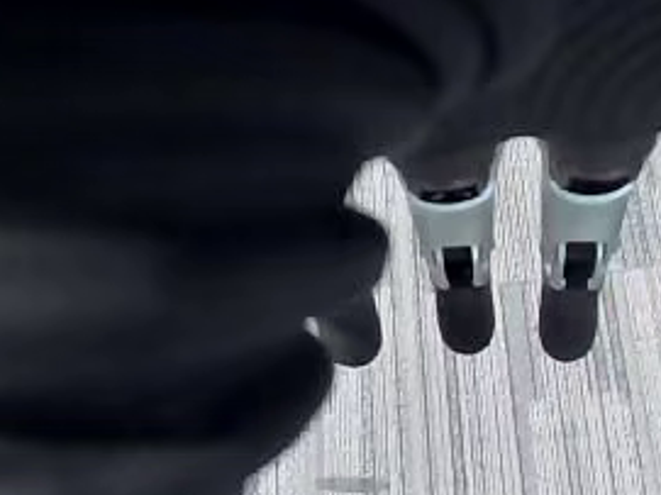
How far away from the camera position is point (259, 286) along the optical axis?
0.062 metres

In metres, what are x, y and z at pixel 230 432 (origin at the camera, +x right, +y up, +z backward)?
(-0.009, -0.016, -0.067)

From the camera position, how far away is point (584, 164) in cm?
13.0

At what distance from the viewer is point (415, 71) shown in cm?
6.4

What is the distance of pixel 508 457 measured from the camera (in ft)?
1.911

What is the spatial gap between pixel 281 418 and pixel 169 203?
0.024 m

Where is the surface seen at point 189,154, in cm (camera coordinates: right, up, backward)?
(-0.9, 0.6, -5.6)

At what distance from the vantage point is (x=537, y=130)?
0.317ft

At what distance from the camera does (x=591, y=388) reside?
600mm

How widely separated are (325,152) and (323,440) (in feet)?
1.900

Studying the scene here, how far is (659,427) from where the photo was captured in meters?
0.573

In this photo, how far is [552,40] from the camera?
0.078 metres

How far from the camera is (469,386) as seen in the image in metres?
0.619

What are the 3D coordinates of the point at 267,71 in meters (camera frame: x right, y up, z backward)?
(-0.004, 0.011, -0.056)

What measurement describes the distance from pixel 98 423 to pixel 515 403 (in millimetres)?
582

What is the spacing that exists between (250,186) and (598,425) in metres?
0.586

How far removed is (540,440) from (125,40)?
0.586 metres

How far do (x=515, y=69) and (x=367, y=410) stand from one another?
0.568 metres
